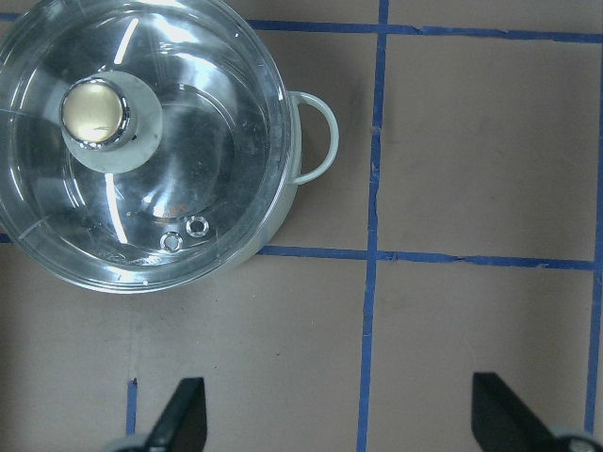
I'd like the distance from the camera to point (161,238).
14.1 inches
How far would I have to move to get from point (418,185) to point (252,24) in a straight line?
9.7 inches
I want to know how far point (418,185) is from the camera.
18.1 inches
